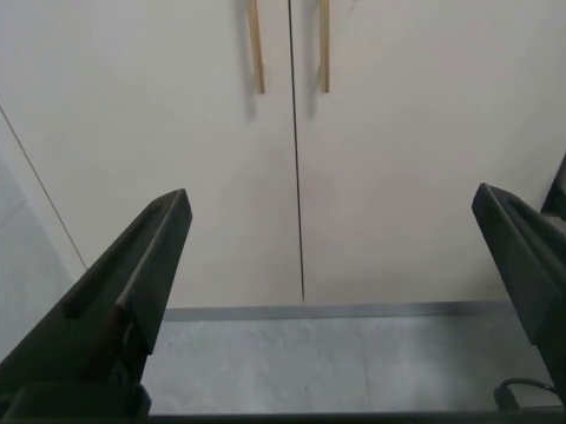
Comparing the cupboard doors at column 401, row 140 and the spot at pixel column 363, row 392, the more distant object is the spot at pixel column 363, row 392.
Out of the spot at pixel column 474, row 130 and the spot at pixel column 245, row 393, the one further from the camera is the spot at pixel column 245, row 393.
The distance between the camera and the spot at pixel column 558, row 100 comes out to fifty-one centimetres.
The distance between the lens and the spot at pixel column 127, row 107 is fifty-four centimetres.
The camera is separated from the spot at pixel column 145, row 88 by fifty-three centimetres.
In camera coordinates, the spot at pixel column 440, row 94 has a depth of fifty-two centimetres.
The estimated distance from the spot at pixel column 558, row 100 to the cupboard doors at column 401, row 140 is twenty-two centimetres.
